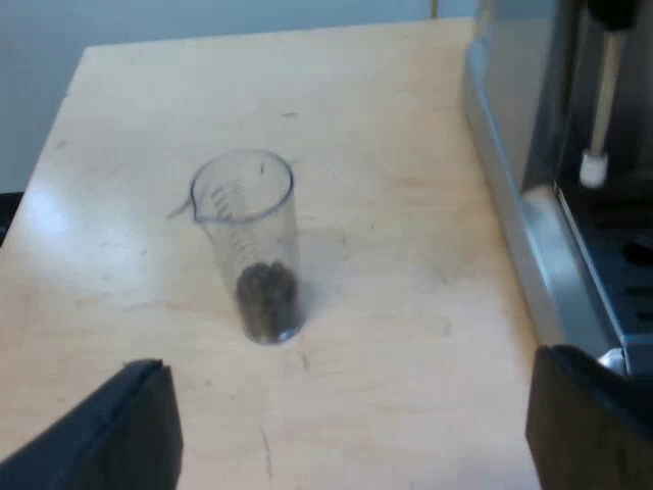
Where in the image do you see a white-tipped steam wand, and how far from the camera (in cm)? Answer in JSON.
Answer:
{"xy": [602, 102], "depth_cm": 30.7}

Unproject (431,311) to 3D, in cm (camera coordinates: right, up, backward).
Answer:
(6.0, -3.2, -38.6)

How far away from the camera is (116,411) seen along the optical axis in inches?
3.69

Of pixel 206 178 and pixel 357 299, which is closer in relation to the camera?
pixel 206 178

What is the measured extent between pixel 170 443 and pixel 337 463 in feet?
0.736

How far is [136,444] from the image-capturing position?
0.099 meters

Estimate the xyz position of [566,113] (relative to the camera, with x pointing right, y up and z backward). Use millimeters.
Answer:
(126, 80, -337)

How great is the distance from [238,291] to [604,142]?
20.8 centimetres

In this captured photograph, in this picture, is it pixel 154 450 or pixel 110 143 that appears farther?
pixel 110 143

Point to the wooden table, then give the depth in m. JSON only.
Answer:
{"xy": [408, 388], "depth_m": 0.352}

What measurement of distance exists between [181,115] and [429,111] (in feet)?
0.699

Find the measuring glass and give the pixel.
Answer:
[250,245]

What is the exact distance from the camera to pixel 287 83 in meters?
0.562

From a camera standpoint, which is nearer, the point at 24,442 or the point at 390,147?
the point at 24,442

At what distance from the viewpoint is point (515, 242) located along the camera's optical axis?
0.384 metres

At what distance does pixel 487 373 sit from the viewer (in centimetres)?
35.6

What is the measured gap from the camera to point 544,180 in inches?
14.59

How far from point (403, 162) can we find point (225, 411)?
0.237 m

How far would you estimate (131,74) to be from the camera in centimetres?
58.7

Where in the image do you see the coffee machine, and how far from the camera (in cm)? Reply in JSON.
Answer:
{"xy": [531, 153], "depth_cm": 35.7}

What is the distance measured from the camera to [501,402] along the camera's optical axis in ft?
1.126
